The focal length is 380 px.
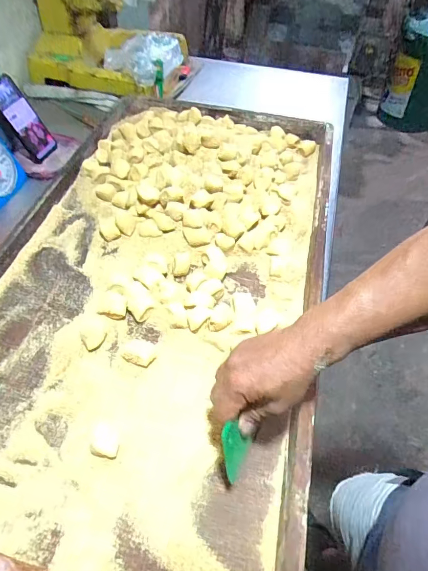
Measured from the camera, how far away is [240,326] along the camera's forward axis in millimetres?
568

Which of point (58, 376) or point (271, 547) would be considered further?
point (58, 376)

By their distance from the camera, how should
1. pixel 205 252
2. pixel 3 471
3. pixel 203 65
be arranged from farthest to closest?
pixel 203 65, pixel 205 252, pixel 3 471

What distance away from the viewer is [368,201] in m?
2.059

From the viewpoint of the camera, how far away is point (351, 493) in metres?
0.652

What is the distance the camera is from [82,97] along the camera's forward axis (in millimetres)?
1019

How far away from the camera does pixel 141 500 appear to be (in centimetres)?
43.2

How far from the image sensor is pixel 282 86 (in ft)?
4.130

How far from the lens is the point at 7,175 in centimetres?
76.4

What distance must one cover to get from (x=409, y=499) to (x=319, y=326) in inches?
6.29

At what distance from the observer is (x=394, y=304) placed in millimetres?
363

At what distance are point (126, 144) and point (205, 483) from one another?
0.685 meters

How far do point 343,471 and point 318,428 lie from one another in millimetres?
144

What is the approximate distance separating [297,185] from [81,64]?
2.240 feet

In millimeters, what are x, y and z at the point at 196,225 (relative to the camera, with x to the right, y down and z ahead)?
(-30, -106, 670)

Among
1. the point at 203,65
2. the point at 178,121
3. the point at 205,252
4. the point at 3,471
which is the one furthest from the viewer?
the point at 203,65

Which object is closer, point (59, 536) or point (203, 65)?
point (59, 536)

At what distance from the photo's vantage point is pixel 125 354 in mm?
537

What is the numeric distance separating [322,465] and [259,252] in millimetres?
882

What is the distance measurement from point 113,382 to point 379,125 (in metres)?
2.648

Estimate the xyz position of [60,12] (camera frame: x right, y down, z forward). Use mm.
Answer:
(-406, -722, 1003)

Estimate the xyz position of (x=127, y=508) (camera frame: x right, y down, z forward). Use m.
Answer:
(-0.097, 0.250, 0.426)

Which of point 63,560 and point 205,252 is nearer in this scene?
point 63,560
